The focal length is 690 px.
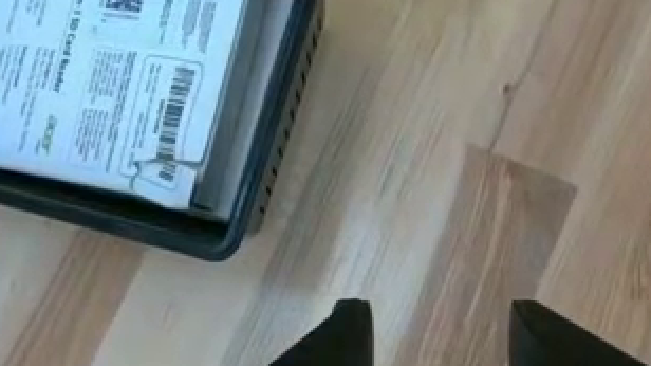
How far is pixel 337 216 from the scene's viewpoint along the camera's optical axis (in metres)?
0.241

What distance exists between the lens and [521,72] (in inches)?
9.44

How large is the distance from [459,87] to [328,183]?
0.189ft

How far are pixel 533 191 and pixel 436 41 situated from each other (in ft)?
0.216

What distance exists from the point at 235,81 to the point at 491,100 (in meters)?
0.089

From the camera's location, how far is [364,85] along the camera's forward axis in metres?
0.251

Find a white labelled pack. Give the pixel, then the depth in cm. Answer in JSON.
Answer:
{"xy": [83, 39], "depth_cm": 23.5}

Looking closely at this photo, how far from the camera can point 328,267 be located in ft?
0.779

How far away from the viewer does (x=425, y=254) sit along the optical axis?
9.09 inches

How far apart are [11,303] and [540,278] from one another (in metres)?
0.191

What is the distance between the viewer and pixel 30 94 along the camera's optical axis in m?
0.236

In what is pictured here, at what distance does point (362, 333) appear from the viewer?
93 millimetres

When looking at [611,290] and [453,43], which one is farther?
[453,43]

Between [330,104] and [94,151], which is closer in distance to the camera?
[94,151]

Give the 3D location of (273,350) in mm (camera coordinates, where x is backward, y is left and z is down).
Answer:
(-234, 17, 57)

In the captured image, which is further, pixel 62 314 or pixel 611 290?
pixel 62 314

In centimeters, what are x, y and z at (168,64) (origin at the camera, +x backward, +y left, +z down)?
(-22.6, 5.0, -3.8)

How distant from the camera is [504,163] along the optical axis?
23.3cm
